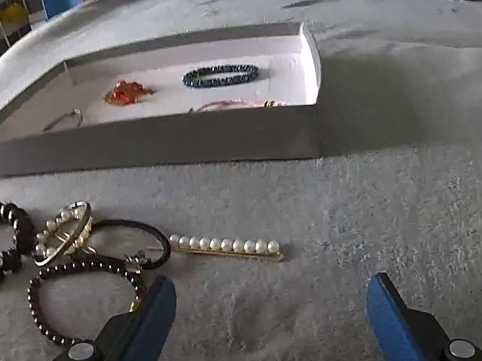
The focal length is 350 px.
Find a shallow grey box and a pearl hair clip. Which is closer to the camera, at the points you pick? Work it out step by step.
Shallow grey box: at (159, 146), depth ≈ 20.9 cm
Pearl hair clip: at (223, 247), depth ≈ 16.2 cm
Comparison: 16.2 < 20.9
Closer to the camera: pearl hair clip
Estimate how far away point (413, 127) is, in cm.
22.9
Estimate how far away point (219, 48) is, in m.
0.345
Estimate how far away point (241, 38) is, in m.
0.338
